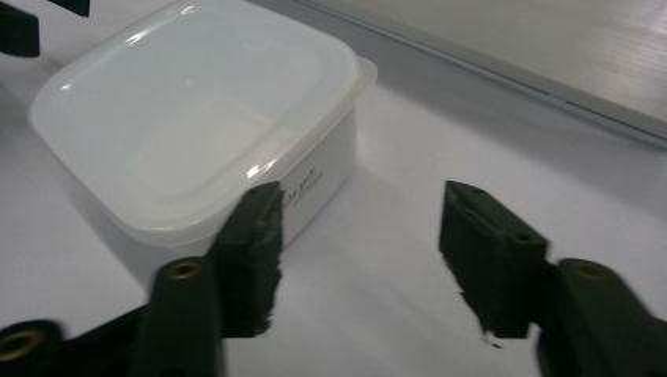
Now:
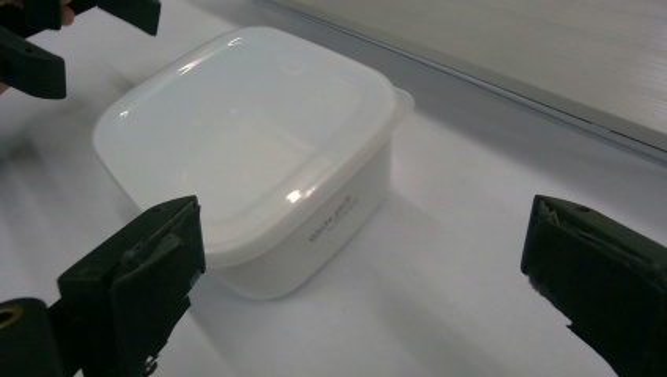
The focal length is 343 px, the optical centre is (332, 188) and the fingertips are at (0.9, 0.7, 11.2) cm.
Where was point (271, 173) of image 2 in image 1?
[228, 147]
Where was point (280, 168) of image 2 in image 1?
[239, 143]
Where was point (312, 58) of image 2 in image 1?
[271, 27]
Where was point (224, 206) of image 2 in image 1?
[181, 182]
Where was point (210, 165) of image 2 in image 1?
[163, 141]
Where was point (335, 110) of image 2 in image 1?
[296, 81]
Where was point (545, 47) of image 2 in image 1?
[507, 21]
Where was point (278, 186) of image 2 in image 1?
[236, 161]
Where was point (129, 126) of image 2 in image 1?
[73, 101]
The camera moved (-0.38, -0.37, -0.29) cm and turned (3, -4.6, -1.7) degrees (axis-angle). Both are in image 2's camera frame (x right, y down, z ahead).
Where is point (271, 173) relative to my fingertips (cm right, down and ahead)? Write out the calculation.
Same point in image 1: (228, 147)
Lens distortion: small
Without the rotation = (228, 147) rotated by (-3, 4.6, 1.7) degrees = (259, 163)
Parallax in x = 259 - 271 = -12 px
Pixels from centre = 259 - 332 = -73 px
Depth = (focal length × move right - pixels from centre × move ahead) / parallax = (343 × (-0.38) - (-73) × (-0.29)) / (-12) = (-130.34 - 21.17) / (-12) = -151.51 / (-12) = 12.6 cm
Right of the camera = (x - centre x) × depth / focal length = (271 - 332) × 12.6 / 343 = -2.2 cm
Down from the camera = (y - centre y) × depth / focal length = (173 - 188) × 12.6 / 343 = -0.6 cm
Offset = (right, down, depth) - fingertips = (-2.2, -0.6, 12.6) - (0.9, 0.7, 11.2) = (-3.1, -1.3, 1.4) cm
Between the fingers? no
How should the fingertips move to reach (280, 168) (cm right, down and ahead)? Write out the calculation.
Same point in image 1: (239, 143)
Lens distortion: small, but the point shifts too little to triangulate reliably
Depth by eye ≈ 13.0 cm
Right of the camera = (x - centre x) × depth / focal length = (280 - 332) × 13.0 / 343 = -2.0 cm
Down from the camera = (y - centre y) × depth / focal length = (168 - 188) × 13.0 / 343 = -0.8 cm
Offset = (right, down, depth) - fingertips = (-2.0, -0.8, 13.0) - (0.9, 0.7, 11.2) = (-2.9, -1.5, 1.8) cm
Between the fingers? no
